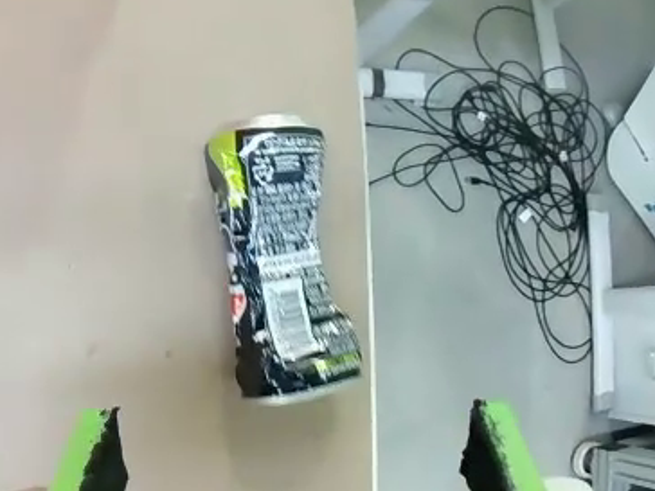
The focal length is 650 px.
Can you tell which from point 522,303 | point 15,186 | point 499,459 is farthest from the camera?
point 522,303

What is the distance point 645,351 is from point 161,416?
127.8cm

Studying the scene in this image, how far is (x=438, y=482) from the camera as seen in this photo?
1254 millimetres

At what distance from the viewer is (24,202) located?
26.3cm

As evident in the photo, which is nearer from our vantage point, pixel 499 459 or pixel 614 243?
pixel 499 459

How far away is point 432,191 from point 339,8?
1016mm

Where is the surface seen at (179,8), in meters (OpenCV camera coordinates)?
(-0.071, -0.116, 0.296)

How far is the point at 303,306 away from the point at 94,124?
0.13m

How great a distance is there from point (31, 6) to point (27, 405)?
7.31 inches

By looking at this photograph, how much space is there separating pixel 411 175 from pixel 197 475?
3.555 feet

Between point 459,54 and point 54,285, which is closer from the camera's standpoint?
point 54,285

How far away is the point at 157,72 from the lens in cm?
28.9

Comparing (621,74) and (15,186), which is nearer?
(15,186)

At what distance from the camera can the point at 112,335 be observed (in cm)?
27.0

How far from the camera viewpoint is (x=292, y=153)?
0.25 m

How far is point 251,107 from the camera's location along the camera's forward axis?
30.2 centimetres

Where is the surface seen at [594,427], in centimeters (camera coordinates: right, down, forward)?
(62.8, 42.3, 139.2)

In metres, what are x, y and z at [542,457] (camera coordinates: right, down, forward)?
(0.482, 0.470, 1.340)

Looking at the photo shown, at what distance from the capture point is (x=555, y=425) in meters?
1.36

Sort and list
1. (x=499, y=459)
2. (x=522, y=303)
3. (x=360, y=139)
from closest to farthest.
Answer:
(x=499, y=459), (x=360, y=139), (x=522, y=303)

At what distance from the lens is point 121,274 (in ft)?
0.90

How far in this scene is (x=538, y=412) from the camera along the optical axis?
134.7cm

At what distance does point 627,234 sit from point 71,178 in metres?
1.46
